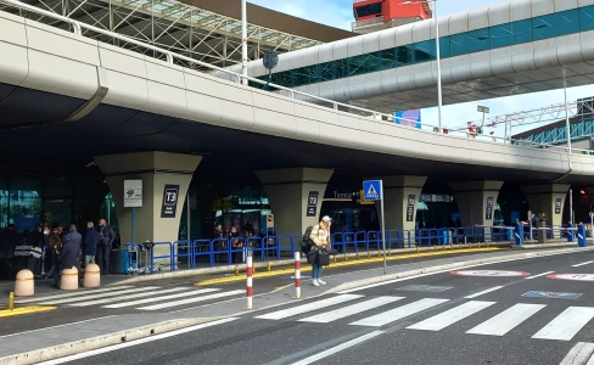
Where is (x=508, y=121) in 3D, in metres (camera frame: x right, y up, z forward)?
(20.94, 6.12, 64.58)

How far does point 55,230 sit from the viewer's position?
21.3 meters

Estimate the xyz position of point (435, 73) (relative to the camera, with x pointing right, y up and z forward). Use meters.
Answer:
(9.59, 7.58, 44.94)

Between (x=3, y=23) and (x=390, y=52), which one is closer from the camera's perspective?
(x=3, y=23)

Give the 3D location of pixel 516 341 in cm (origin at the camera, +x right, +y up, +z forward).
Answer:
(332, -239, 1000)

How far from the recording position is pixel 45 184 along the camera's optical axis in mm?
28495

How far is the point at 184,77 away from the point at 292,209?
14.0 metres

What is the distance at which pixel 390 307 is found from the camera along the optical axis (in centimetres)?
1353

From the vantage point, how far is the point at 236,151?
78.4 ft

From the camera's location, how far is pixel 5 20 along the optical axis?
40.1ft

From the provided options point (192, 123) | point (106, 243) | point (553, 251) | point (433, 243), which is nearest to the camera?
point (192, 123)

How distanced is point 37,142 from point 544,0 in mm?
32274

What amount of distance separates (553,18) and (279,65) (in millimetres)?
22505

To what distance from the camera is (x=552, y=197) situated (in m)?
50.5

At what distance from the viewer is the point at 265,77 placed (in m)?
55.3

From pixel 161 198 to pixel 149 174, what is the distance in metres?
0.94

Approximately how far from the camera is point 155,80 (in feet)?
51.9

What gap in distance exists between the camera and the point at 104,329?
1052 cm

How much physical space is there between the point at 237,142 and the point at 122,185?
4563 mm

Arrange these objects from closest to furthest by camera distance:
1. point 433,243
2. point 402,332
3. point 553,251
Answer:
point 402,332
point 553,251
point 433,243

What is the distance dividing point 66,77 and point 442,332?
8867 mm

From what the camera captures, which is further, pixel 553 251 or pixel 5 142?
pixel 553 251

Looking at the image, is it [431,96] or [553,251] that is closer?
[553,251]
